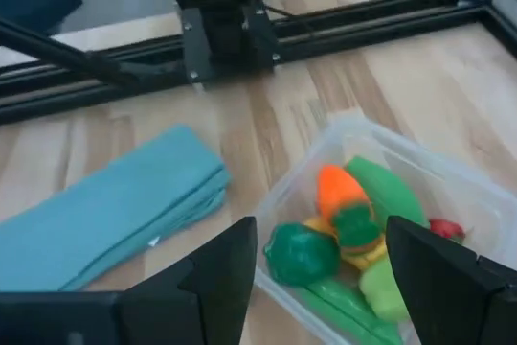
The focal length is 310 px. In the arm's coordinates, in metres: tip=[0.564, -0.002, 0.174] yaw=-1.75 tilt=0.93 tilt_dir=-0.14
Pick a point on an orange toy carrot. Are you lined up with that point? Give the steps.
Orange toy carrot: pixel (342, 193)
Spot straight below the gripper: (316, 307)
Offset right in the image: about 0.022 m
Offset up in the image: about 0.076 m
Image right, in the arm's axes = (cos(yaw), sin(yaw)) = (cos(-1.75), sin(-1.75)) = (-0.178, -0.984)
Image up, in the arm's axes = (-sin(yaw), cos(yaw)) = (0.984, -0.178)
Move = offset right * image right + offset up * image up = 0.022 * (-0.178, -0.984) + 0.076 * (0.984, -0.178) = (0.071, -0.035) m
New position = tip + move = (0.564, -0.002) + (0.071, -0.035) = (0.635, -0.037) m
Length of the move = sqrt(0.071^2 + (-0.035)^2) = 0.079 m
Lined up (within 0.02 m)? 0.079 >= 0.02, so no
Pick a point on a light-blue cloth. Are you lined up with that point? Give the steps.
Light-blue cloth: pixel (55, 247)
Spot straight below the gripper: (316, 307)
Offset right in the image: about -0.244 m
Offset up in the image: about 0.054 m
Image right, in the arm's axes = (cos(yaw), sin(yaw)) = (cos(-1.75), sin(-1.75)) = (-0.178, -0.984)
Image up, in the arm's axes = (-sin(yaw), cos(yaw)) = (0.984, -0.178)
Move = offset right * image right + offset up * image up = -0.244 * (-0.178, -0.984) + 0.054 * (0.984, -0.178) = (0.097, 0.230) m
New position = tip + move = (0.564, -0.002) + (0.097, 0.230) = (0.661, 0.228) m
Length of the move = sqrt(0.097^2 + 0.230^2) = 0.250 m
Lined up (within 0.02 m)? 0.250 >= 0.02, so no
